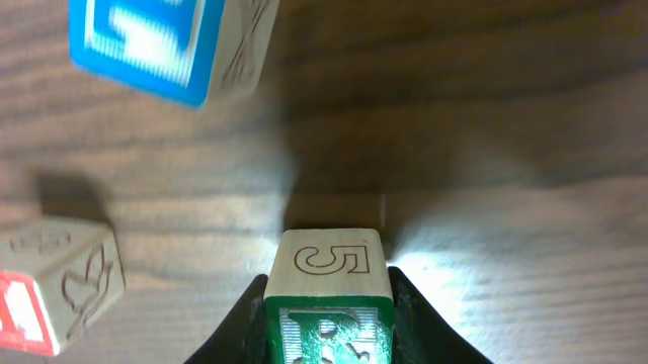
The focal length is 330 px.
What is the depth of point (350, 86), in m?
0.09
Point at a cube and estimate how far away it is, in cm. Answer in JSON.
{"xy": [180, 49], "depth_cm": 6.1}
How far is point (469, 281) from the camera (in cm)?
10.3
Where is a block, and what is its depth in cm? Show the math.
Location: (327, 296)
Edges: (264, 296), (391, 296)
Apparent span = 391 - 264 = 127 px
Real span ≈ 3.0 cm
Distance = focal length * real span / apparent span = 330 * 3.0 / 127 = 7.8 cm
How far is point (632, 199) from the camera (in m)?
0.09
